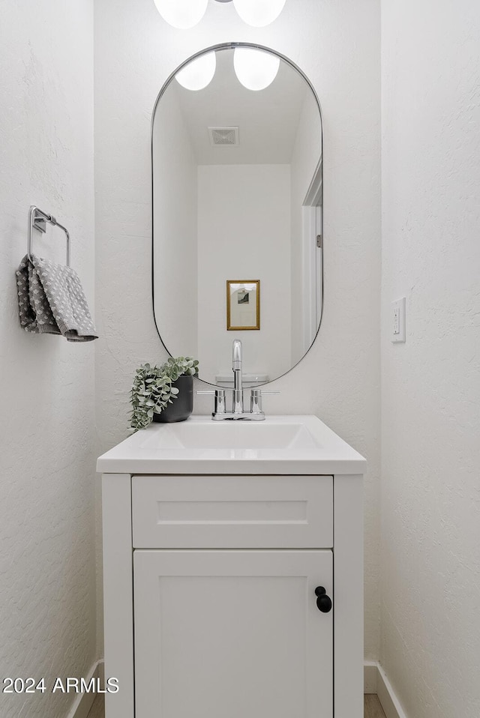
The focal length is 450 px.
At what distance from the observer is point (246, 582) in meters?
0.88

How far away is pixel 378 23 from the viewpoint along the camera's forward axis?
144 cm

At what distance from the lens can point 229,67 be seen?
4.66 feet

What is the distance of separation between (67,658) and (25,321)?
92cm

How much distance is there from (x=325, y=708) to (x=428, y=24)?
151 cm

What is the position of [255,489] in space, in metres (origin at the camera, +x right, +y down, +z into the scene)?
(0.03, 0.26, 0.88)

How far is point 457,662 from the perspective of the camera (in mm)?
912

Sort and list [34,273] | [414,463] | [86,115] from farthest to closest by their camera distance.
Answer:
[86,115] → [414,463] → [34,273]

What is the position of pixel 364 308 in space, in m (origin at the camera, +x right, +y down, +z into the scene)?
(0.40, -0.16, 1.45)

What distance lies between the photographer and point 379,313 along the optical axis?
145 centimetres

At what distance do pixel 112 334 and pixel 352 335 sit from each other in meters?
0.78

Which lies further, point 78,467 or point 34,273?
point 78,467

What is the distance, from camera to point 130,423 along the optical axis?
121cm

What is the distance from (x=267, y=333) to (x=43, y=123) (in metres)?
0.83

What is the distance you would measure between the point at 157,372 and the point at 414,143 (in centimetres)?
91

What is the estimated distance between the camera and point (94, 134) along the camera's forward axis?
145 centimetres

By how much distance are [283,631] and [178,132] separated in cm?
141

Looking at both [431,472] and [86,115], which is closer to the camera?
[431,472]

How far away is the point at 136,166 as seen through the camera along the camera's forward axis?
1.45 metres

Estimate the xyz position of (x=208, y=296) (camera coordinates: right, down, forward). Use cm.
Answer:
(-10, -20, 144)

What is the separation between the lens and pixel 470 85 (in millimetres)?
858

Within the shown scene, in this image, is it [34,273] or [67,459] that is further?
[67,459]

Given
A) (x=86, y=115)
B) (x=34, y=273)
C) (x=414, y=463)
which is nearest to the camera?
(x=34, y=273)
